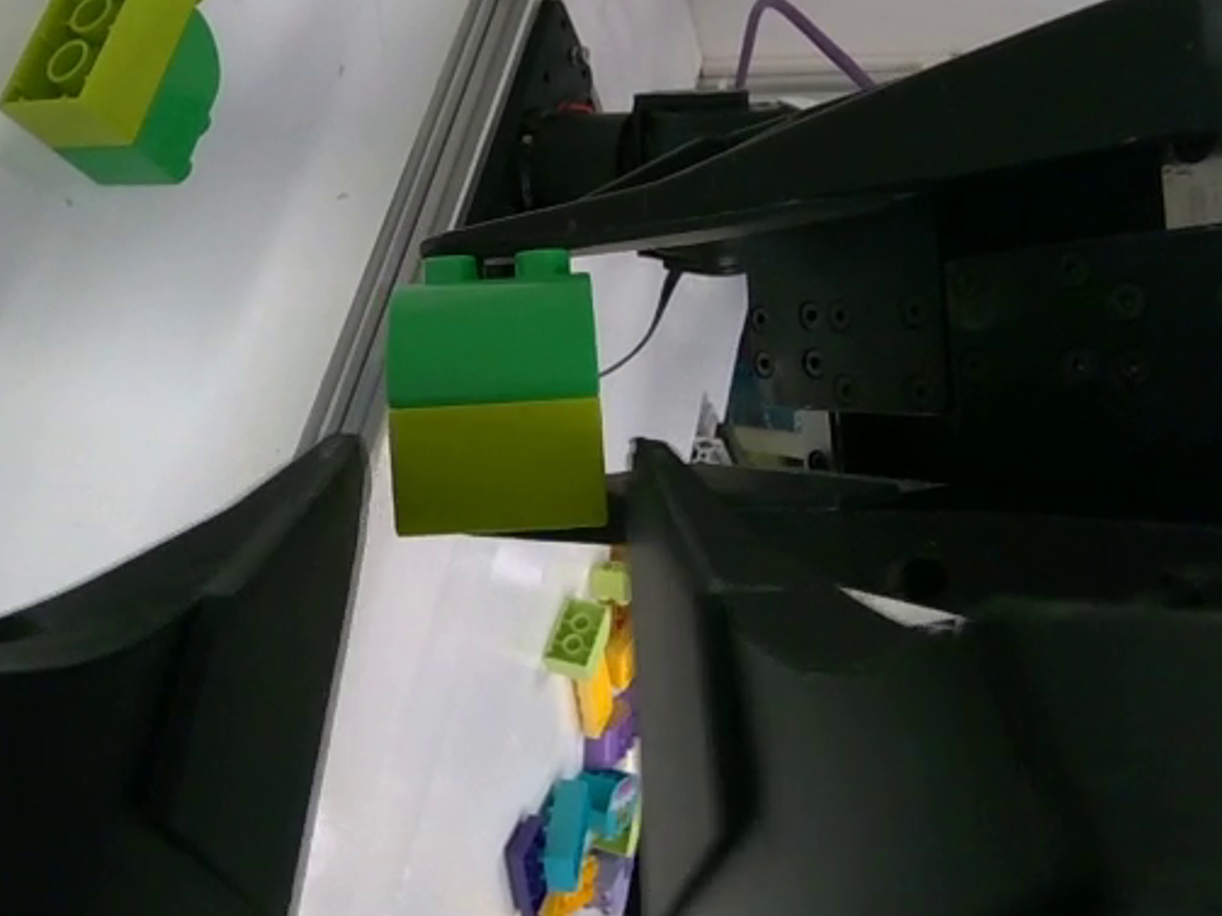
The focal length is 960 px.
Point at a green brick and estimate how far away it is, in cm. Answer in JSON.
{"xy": [470, 341], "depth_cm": 14.4}
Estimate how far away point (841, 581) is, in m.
0.15
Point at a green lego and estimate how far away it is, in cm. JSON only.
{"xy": [156, 159], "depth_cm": 26.0}
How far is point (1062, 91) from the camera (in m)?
0.13
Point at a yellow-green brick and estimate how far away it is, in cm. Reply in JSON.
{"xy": [81, 91], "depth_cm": 24.5}
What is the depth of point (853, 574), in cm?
15.2
